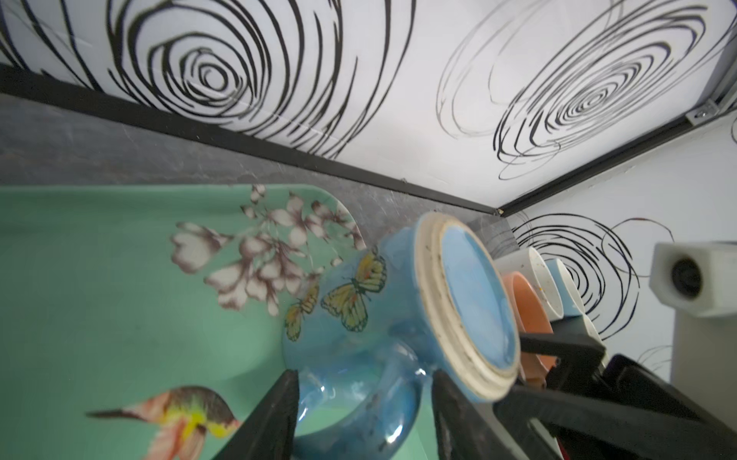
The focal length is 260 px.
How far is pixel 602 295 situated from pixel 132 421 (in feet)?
2.76

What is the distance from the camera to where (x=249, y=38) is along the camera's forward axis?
0.18 m

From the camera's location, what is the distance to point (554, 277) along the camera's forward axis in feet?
1.23

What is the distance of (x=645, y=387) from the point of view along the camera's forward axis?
140 mm

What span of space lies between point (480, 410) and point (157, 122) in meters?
0.30

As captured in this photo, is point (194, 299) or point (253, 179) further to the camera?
point (253, 179)

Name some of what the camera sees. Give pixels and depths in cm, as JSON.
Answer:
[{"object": "mug", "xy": [359, 303], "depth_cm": 11.7}]

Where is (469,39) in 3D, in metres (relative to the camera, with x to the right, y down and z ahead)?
(0.096, -0.169, 0.239)

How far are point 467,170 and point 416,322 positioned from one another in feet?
1.41

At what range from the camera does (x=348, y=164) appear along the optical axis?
0.34 m

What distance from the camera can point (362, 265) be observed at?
0.411 feet

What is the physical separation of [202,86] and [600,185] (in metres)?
0.82

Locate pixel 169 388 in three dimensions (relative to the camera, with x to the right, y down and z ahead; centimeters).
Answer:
(-9.2, 6.8, 12.0)

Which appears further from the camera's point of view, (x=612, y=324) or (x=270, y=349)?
(x=612, y=324)

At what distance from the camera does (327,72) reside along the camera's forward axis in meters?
0.22

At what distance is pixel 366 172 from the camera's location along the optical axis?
1.168 ft

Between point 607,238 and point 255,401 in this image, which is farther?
point 607,238

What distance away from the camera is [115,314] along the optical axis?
0.12 meters
